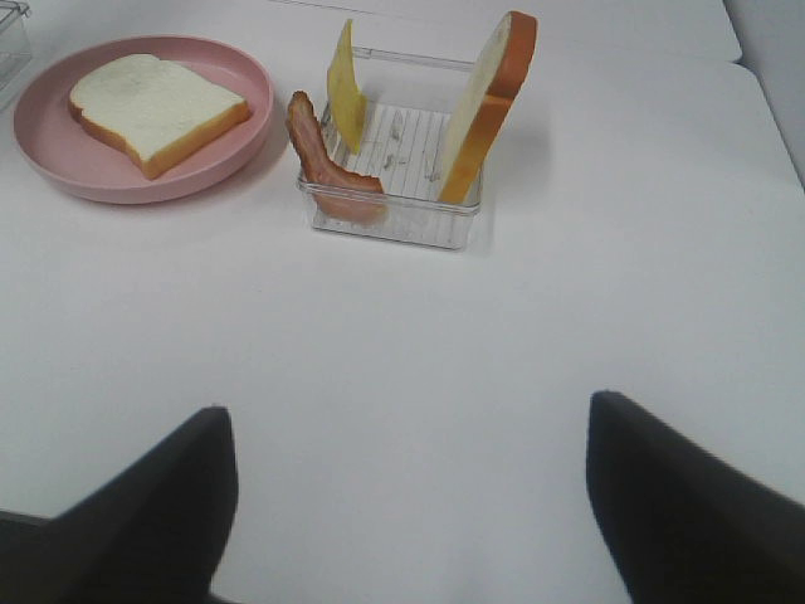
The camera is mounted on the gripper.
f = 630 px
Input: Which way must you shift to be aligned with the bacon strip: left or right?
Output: Left.
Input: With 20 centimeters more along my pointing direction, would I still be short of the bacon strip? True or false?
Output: True.
